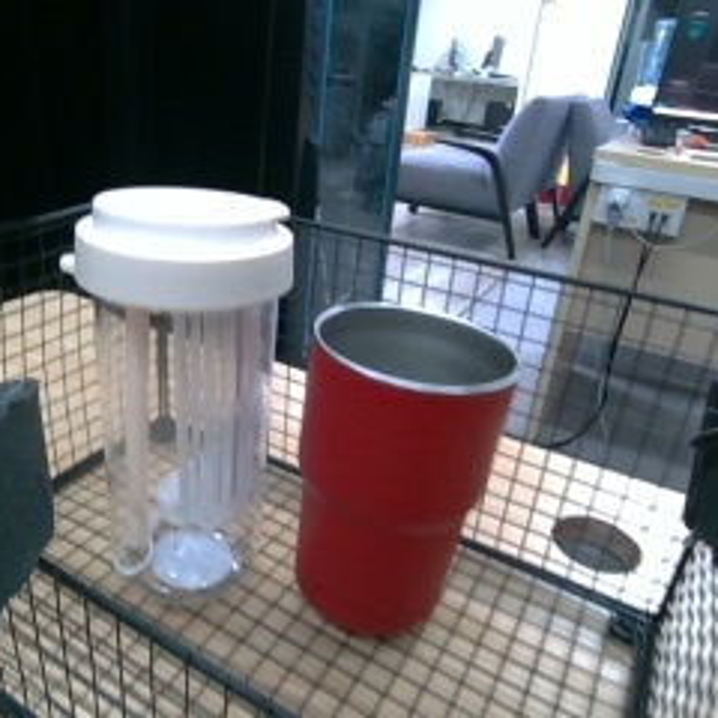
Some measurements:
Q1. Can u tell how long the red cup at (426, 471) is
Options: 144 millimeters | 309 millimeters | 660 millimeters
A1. 144 millimeters

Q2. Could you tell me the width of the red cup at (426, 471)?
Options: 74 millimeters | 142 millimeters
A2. 74 millimeters

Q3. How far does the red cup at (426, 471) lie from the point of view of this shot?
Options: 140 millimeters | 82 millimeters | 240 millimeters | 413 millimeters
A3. 240 millimeters

